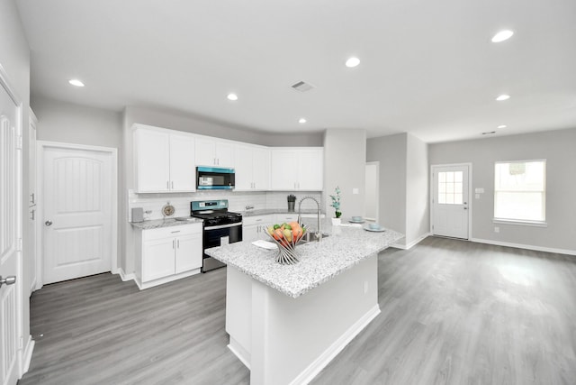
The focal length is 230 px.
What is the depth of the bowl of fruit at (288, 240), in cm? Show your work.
Endpoints: (289, 221), (289, 264)
Real span ≈ 30.0 cm
Apparent span = 264 - 221 = 43 px
Distance from the camera = focal length · real span / apparent span = 230 · 30.0 / 43 = 160.5 cm
